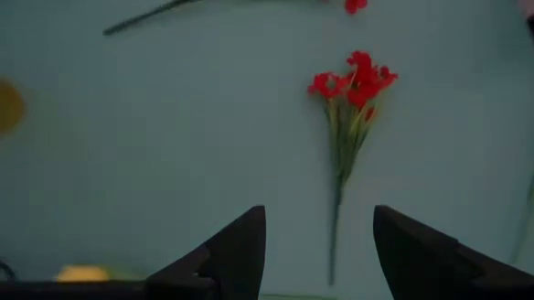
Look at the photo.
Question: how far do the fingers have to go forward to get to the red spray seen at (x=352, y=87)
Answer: Approximately 33.1 centimeters

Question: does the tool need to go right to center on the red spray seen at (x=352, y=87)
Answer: Yes

